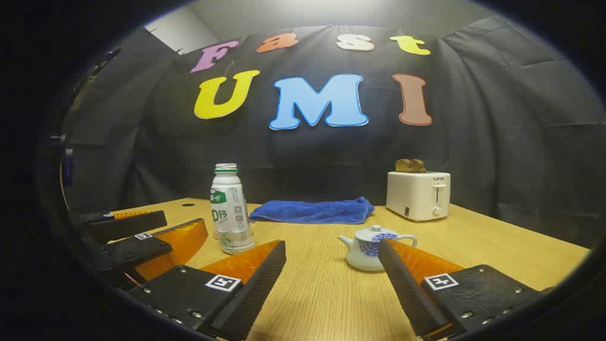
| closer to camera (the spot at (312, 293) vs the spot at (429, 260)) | The spot at (429, 260). |
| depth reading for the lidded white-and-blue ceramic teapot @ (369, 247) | 0.237 meters. |
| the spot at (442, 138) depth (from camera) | 0.600 meters. |
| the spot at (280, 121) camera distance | 0.715 meters. |
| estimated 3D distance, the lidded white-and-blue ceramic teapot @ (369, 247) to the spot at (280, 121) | 0.616 meters. |
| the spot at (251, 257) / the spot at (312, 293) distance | 0.145 meters. |
